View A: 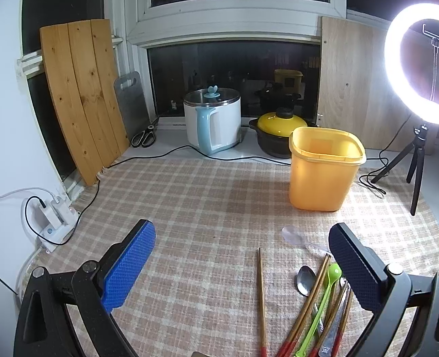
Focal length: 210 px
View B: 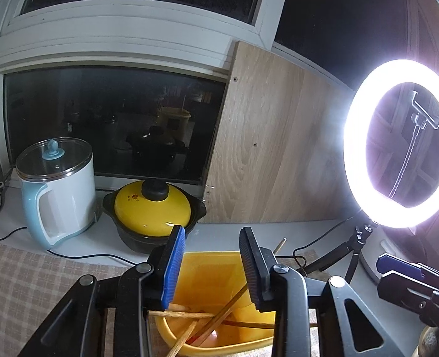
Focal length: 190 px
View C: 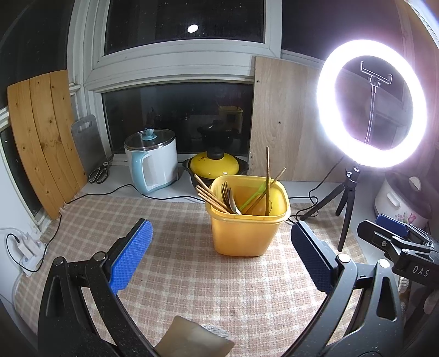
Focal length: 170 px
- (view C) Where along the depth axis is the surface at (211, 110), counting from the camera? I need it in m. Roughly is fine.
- roughly 0.58 metres
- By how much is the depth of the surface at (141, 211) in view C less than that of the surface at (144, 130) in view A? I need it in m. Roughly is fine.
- 0.31 metres
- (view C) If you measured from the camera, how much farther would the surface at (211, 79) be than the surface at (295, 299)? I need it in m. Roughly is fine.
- roughly 0.25 metres
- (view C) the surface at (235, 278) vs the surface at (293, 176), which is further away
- the surface at (293, 176)
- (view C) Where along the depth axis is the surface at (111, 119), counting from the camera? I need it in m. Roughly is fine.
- roughly 0.59 metres
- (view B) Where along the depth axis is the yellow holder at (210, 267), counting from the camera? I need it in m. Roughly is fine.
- roughly 0.21 metres
